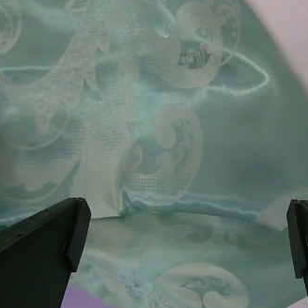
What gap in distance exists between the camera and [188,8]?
0.26 m

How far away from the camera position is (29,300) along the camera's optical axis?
4.36 inches

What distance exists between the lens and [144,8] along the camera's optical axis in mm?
266

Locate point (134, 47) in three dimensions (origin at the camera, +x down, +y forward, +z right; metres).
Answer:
(-0.078, 0.274, -0.013)

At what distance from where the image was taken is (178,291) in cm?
26.8

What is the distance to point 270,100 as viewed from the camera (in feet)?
0.85

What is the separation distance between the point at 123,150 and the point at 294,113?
13.0 cm

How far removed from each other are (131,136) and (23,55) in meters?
0.10

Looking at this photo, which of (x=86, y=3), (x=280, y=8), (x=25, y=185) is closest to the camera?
(x=280, y=8)

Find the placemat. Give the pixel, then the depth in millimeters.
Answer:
[80, 79], 289 millimeters

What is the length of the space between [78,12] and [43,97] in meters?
0.07

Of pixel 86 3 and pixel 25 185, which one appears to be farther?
pixel 25 185

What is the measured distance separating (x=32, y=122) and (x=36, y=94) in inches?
0.88

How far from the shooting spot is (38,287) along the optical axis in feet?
0.38

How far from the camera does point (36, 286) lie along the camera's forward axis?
115 millimetres

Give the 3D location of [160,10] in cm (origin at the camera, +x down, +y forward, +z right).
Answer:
(-10.1, 26.3, 0.5)

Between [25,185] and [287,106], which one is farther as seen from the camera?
[25,185]

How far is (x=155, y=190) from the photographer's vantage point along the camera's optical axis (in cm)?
28.4
